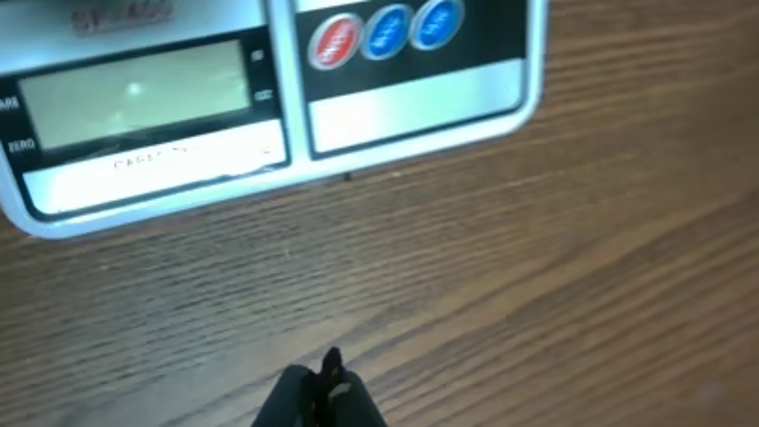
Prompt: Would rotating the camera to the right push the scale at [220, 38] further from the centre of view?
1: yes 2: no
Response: 1

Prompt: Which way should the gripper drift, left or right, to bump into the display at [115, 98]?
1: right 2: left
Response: 2

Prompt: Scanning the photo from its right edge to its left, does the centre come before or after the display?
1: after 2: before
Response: 2

